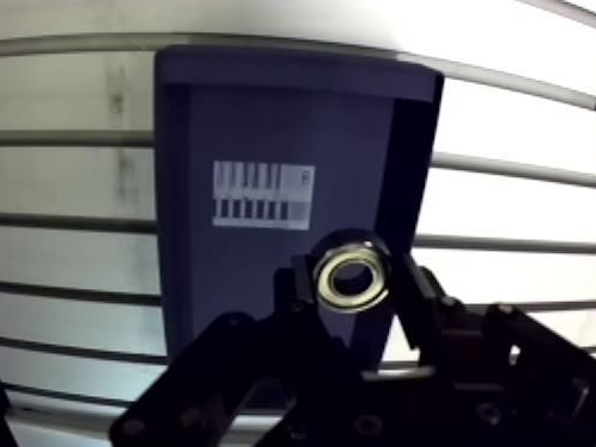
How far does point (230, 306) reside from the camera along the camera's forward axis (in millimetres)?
261

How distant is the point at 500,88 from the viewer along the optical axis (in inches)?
8.82

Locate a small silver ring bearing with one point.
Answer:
(353, 274)

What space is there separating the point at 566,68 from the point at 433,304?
0.181 m

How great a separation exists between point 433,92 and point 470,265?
127mm

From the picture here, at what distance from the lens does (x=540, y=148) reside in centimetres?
24.1

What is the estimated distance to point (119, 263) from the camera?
249mm

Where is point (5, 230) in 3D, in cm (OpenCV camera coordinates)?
(-17.4, 0.4, 23.3)

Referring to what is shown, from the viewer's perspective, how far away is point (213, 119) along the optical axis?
8.33 inches

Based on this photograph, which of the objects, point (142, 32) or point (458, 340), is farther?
point (142, 32)

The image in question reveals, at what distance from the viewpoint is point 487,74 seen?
0.226 meters

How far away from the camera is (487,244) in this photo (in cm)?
27.5

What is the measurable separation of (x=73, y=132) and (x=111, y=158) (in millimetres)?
27

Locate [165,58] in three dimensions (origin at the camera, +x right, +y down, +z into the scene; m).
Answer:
(-0.054, -0.068, 0.174)

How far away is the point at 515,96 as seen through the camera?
0.744 feet

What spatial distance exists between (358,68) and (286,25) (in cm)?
4.5

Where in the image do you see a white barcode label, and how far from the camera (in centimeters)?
(262, 194), 23.1 centimeters

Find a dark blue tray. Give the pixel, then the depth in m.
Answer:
(245,130), 0.215 m

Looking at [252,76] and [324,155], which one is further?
[324,155]

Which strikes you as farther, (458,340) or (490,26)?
(490,26)
